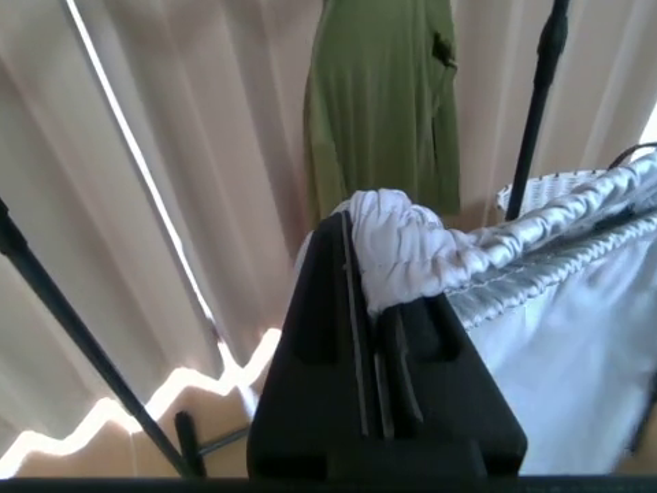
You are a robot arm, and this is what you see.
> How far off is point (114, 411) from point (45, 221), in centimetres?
As the crow flies, point (45, 221) to point (114, 411) is 54.1 cm.
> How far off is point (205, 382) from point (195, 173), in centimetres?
As the crow flies, point (195, 173) to point (205, 382) is 53.6 cm.
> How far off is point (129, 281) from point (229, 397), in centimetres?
As the crow flies, point (229, 397) to point (129, 281) is 43.6 cm.
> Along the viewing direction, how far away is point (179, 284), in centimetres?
Seen from the camera, point (179, 284) lies at a depth of 81.3 cm.
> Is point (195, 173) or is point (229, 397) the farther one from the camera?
In this photo, of point (195, 173) and point (229, 397), the more distant one is point (229, 397).
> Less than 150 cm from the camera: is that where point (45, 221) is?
Yes
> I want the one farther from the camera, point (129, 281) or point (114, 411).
Checking point (129, 281) against point (114, 411), the farther from the camera turns out to be point (114, 411).
